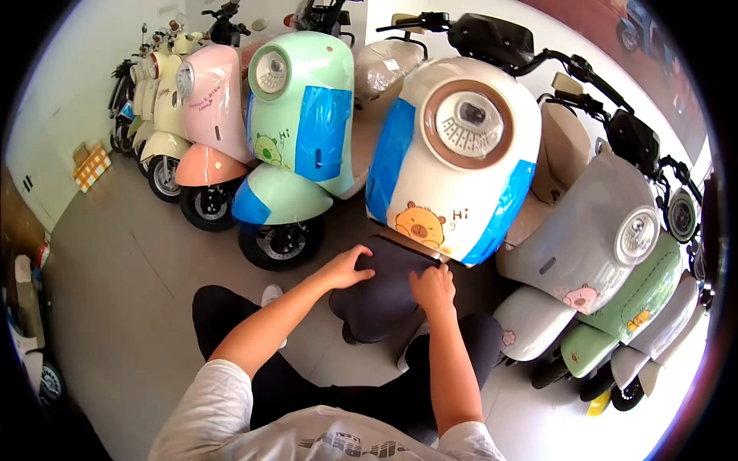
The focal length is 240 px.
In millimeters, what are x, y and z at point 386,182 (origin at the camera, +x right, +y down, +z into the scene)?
(60, -113, 519)

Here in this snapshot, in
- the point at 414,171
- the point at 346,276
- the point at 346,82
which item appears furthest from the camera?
the point at 346,82

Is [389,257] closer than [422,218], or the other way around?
[422,218]

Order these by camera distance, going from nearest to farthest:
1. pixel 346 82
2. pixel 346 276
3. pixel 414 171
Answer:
pixel 414 171 → pixel 346 276 → pixel 346 82

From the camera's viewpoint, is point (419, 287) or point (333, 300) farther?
point (333, 300)

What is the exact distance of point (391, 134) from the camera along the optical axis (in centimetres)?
47.1

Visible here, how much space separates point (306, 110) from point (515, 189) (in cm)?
53.7

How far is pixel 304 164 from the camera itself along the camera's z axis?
2.139 ft

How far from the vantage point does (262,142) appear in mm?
631

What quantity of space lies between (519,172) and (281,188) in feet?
2.29

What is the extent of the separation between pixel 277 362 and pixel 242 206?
523mm

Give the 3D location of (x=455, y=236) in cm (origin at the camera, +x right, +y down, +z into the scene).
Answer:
(20.3, 0.7, 47.4)

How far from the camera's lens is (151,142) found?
95.7cm

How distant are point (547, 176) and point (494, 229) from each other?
0.65 metres

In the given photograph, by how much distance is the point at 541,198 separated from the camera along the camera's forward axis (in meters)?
0.80

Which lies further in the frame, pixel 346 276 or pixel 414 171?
pixel 346 276

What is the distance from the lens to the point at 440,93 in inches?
13.09

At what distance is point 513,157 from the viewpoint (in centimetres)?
34.0

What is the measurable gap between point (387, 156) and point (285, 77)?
335mm

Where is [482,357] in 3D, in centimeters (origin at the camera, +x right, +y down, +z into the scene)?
(27.1, 27.5, 41.7)

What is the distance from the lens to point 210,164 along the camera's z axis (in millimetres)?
927

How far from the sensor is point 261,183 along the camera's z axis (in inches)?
30.02

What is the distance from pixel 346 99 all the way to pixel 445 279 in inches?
20.52
